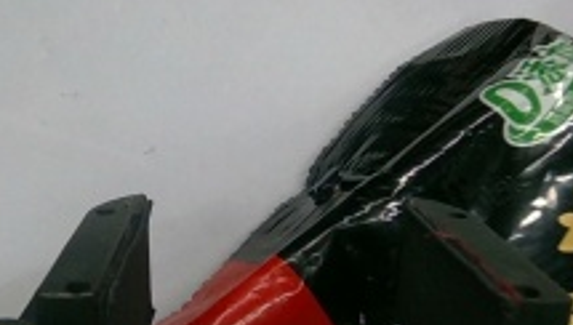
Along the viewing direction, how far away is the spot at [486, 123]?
5.2 inches
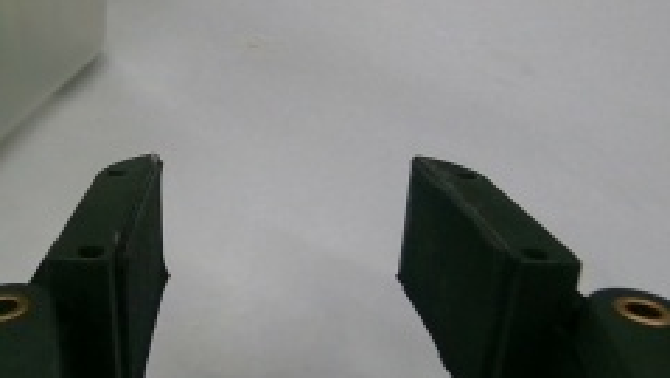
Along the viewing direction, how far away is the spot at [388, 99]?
8.5 inches
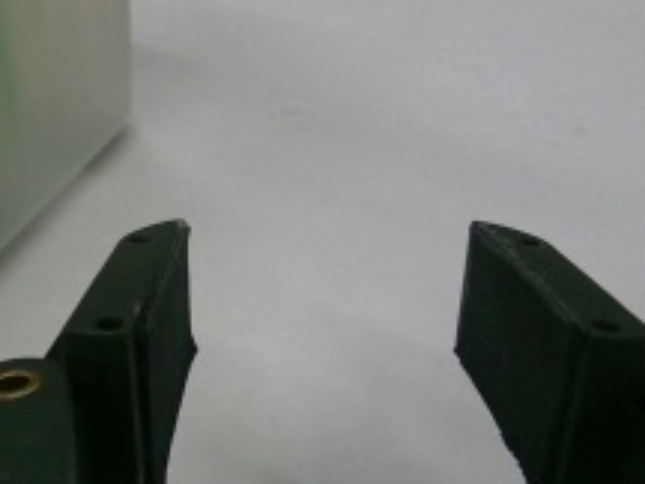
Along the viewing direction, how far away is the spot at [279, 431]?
5.5 inches
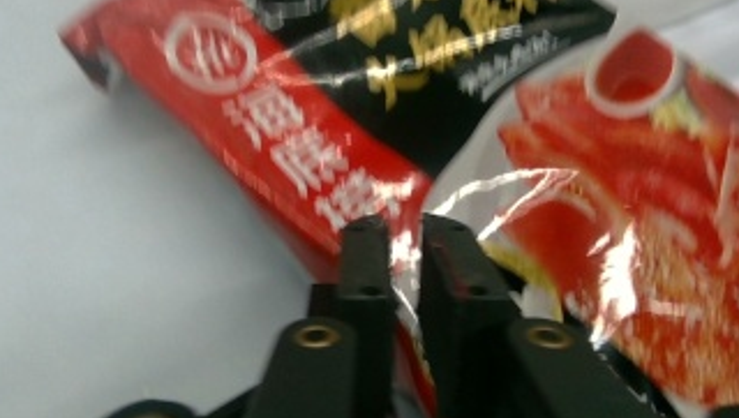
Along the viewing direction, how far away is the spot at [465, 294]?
3.0 inches
